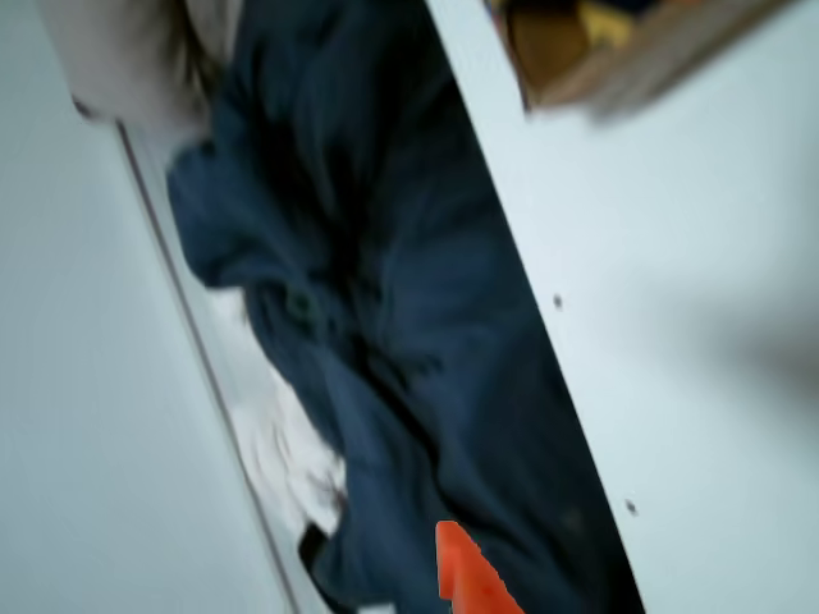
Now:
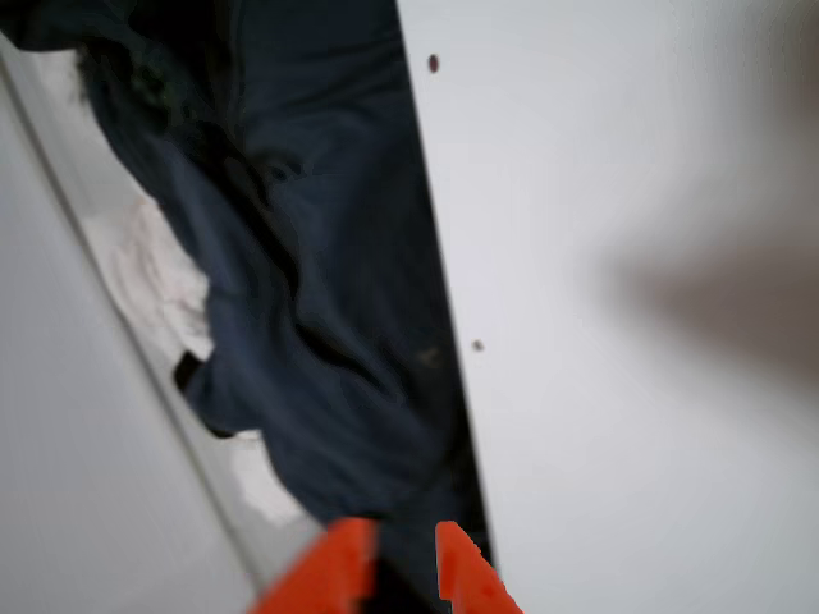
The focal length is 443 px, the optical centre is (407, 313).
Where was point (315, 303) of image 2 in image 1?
[458, 473]
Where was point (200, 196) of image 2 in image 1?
[353, 388]
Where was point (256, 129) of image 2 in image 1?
[403, 338]
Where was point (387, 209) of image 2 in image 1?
[516, 390]
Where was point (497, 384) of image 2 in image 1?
[651, 542]
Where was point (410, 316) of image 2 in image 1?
[546, 480]
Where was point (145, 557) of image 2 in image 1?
out of view
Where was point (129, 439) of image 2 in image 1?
out of view
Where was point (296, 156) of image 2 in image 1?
[437, 356]
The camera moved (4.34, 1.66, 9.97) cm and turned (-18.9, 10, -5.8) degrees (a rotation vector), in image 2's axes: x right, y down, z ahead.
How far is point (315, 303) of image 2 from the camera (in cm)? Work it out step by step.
Match in image 1: (458, 473)
Lens distortion: small
With the camera's turn undone = (458, 473) rotated by (18.9, -10, 5.8) degrees = (371, 320)
Parallax in x = 371 − 315 = 56 px
Pixels from centre = 371 − 407 = -36 px
Depth = (focal length × move right − pixels from centre × move ahead) / parallax = (443 × 4.34 − (-36) × 9.97) / 56 = (1922.62 − (-358.92)) / 56 = 2281.54 / 56 = 40.7 cm
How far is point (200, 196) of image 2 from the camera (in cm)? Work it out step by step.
Match in image 1: (353, 388)
Lens distortion: small
With the camera's turn undone = (353, 388) rotated by (18.9, -10, 5.8) degrees = (271, 230)
Parallax in x = 271 − 200 = 71 px
Pixels from centre = 271 − 407 = -136 px
Depth = (focal length × move right − pixels from centre × move ahead) / parallax = (443 × 4.34 − (-136) × 9.97) / 71 = (1922.62 − (-1355.92)) / 71 = 3278.54 / 71 = 46.2 cm
